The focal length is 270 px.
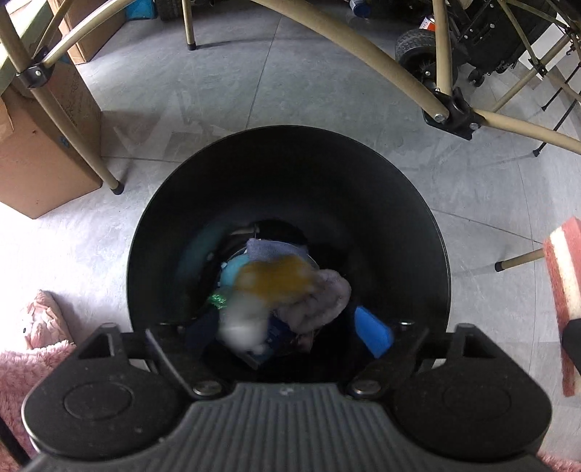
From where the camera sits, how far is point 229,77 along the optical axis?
523mm

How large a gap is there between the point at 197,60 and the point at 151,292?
0.615 meters

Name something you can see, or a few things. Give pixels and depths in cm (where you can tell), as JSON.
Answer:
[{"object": "grey cloth", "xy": [323, 301]}, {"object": "cardboard box", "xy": [36, 153]}, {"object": "black bin", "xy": [327, 182], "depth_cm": 23.3}]

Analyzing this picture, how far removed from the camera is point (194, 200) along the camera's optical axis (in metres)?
0.194

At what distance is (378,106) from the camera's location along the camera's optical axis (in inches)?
21.92

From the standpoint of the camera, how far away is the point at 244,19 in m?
0.592

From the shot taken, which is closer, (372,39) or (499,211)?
(499,211)

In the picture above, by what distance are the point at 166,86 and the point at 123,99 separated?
108 millimetres

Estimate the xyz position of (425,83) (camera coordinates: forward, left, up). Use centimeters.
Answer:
(55.5, -35.7, 41.5)

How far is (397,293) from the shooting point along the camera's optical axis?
225mm

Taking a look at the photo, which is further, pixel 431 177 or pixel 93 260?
pixel 431 177

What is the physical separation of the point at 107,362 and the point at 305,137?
18.5 centimetres

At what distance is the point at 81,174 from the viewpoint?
0.361 meters

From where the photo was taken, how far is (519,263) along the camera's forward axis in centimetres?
42.8

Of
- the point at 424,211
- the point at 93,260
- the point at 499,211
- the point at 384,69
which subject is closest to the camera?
the point at 384,69

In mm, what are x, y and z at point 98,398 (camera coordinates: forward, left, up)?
(45, 46, -38)

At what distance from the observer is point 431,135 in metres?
0.561

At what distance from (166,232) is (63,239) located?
409 mm
